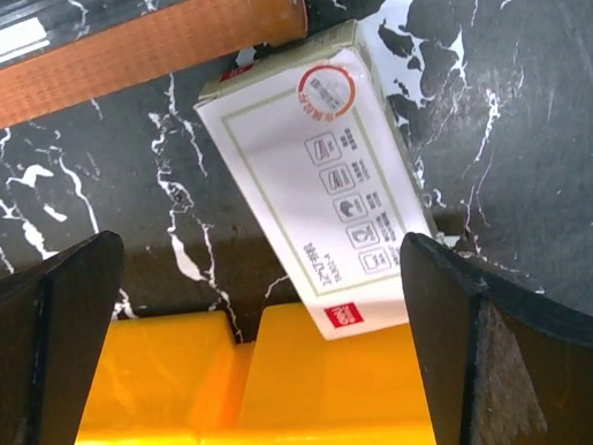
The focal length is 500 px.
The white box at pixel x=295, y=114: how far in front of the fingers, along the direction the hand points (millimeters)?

34 millimeters

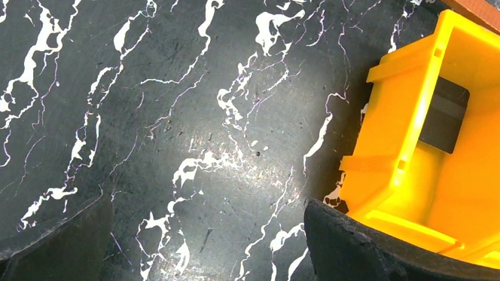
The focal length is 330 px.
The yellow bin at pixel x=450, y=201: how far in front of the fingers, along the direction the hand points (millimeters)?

86 millimeters

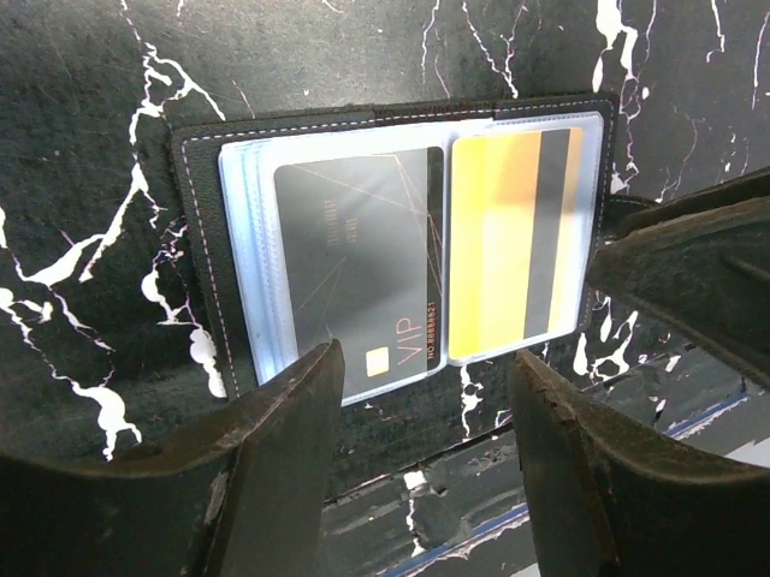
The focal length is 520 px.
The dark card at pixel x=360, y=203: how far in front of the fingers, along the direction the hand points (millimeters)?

40 millimeters

